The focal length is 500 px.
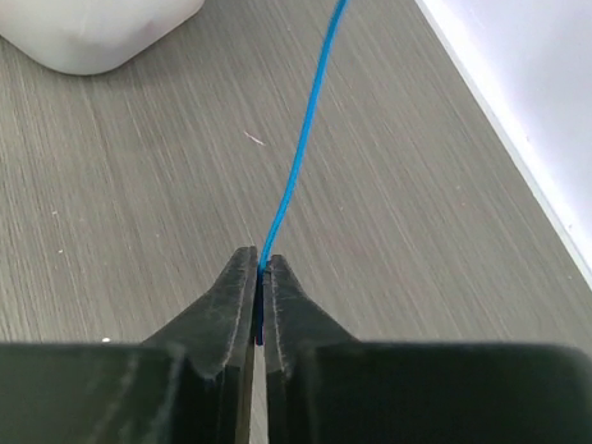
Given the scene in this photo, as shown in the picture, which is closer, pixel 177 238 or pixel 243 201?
pixel 177 238

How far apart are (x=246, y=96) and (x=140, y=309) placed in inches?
9.90

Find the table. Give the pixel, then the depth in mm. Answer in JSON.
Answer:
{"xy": [49, 216], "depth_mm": 397}

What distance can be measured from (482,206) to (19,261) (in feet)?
1.553

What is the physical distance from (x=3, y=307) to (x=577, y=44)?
0.637 metres

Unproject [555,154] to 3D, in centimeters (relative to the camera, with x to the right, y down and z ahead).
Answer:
(31.8, -8.4, 62.6)

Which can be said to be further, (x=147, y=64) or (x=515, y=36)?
(x=515, y=36)

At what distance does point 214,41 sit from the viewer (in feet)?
1.780

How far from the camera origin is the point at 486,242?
0.557 m

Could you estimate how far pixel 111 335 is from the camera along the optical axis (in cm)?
37.7

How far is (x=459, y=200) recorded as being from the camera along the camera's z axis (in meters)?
0.570

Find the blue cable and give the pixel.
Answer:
(304,140)

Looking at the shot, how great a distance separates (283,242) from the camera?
0.466 m

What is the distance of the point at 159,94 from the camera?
0.487 metres

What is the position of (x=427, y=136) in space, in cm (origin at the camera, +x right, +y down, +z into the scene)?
(15.5, -10.2, 59.7)

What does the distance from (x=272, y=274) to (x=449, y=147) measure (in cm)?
52.9

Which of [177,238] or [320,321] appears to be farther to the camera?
[177,238]

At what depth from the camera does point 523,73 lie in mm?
639

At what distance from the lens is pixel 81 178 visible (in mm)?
421
